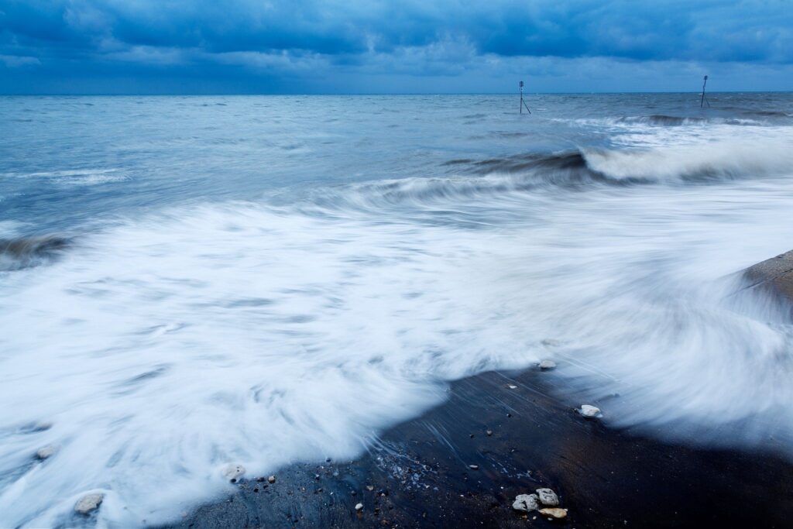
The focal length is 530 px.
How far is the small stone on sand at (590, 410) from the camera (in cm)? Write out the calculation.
Edges: (577, 410), (601, 411)
Actual span: about 11.8 cm
Span in pixels = sqrt((601 - 577)^2 + (411 - 410)^2) = 24 px
Depth = focal length * actual span / span in pixels = 530 * 11.8 / 24 = 260.6 cm
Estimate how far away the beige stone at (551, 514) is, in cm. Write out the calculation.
Edges: (538, 512), (567, 512)
Actual span: about 10.6 cm
Span in pixels = 567 - 538 = 29 px
Depth = focal length * actual span / span in pixels = 530 * 10.6 / 29 = 193.7 cm
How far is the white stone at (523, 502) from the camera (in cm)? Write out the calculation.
Edges: (511, 504), (538, 504)
Actual span: about 10.2 cm
Span in pixels = 538 - 511 = 27 px
Depth = focal length * actual span / span in pixels = 530 * 10.2 / 27 = 200.2 cm
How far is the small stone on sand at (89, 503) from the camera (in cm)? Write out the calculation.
Edges: (74, 511), (104, 494)
Actual span: about 13.2 cm
Span in pixels = sqrt((104 - 74)^2 + (511 - 494)^2) = 34 px
Depth = focal length * actual span / span in pixels = 530 * 13.2 / 34 = 205.8 cm
